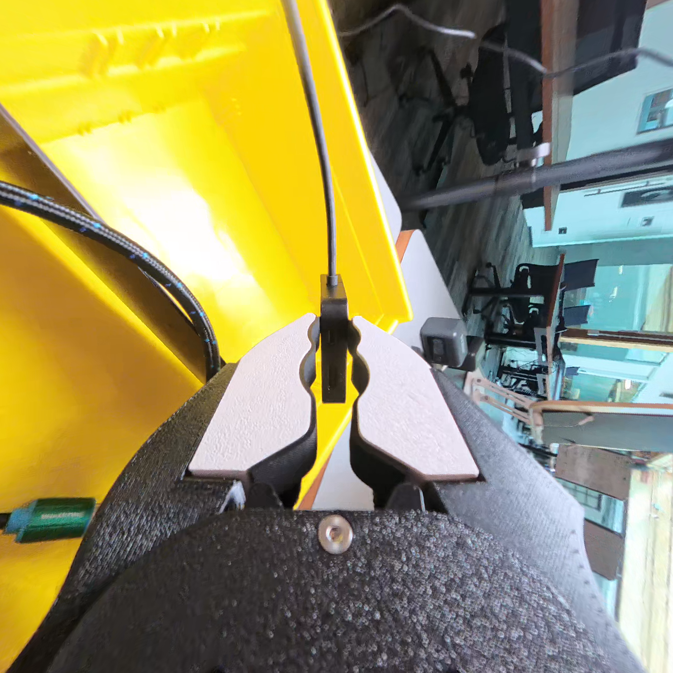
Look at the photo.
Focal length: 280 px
Query: What's the range from the camera to the point at column 434, row 165? Write numbers in words.
Result: two hundred two centimetres
Query: Nearer to camera: the point at column 532, row 271, or the point at column 586, row 306?
Result: the point at column 532, row 271
Query: depth of the point at column 645, row 639
Write numbers in words.
Result: three hundred seventy centimetres
Query: Find which of the point at column 491, row 293 and the point at column 128, row 666 lies farther from the camera.
Result: the point at column 491, row 293
Query: Tell me how far into the scene the point at column 267, row 50 sits, measured from the camera. Write numbers in words.
Result: sixteen centimetres
Query: Please compute the straight-line distance between the point at column 586, row 306 and the point at column 645, row 639. Write numbers in words.
Result: four hundred forty-three centimetres
Query: Roughly how far is the point at column 434, row 165 from the point at column 532, row 271 in the actual scene? Write numbers in words.
Result: one hundred sixty-eight centimetres
